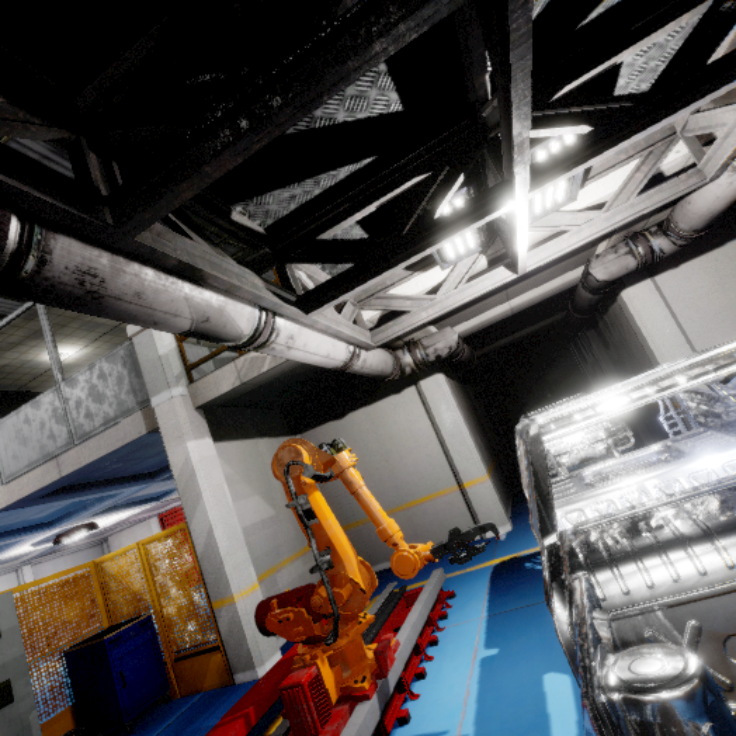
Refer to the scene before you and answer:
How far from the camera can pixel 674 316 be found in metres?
8.01

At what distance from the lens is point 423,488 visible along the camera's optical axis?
29.9ft

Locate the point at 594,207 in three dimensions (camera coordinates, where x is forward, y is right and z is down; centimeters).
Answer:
(544, 264, -187)

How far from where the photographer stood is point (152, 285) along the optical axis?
248cm

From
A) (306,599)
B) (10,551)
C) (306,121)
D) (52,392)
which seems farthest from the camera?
(10,551)

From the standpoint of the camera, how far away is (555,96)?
3508 millimetres

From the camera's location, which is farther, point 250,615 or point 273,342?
point 250,615

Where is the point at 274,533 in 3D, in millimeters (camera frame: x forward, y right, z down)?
(7783, -1665, 2919)

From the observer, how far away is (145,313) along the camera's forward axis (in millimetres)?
2555

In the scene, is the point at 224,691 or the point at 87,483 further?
the point at 87,483

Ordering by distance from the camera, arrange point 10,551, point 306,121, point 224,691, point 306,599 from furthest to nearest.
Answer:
point 10,551 > point 224,691 > point 306,599 > point 306,121

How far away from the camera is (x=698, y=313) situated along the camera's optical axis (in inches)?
313

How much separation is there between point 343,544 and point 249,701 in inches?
56.4

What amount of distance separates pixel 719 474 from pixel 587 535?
2.59m

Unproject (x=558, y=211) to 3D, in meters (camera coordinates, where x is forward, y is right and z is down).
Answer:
(5.35, 2.18, -1.80)

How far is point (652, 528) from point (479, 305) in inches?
264

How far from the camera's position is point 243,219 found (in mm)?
3632

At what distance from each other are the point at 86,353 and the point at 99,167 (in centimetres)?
1017

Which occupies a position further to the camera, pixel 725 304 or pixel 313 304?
pixel 725 304

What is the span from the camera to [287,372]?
7.53 m

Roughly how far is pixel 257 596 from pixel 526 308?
713cm

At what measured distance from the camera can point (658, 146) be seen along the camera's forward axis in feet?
16.6

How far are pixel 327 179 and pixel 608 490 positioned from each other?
363cm
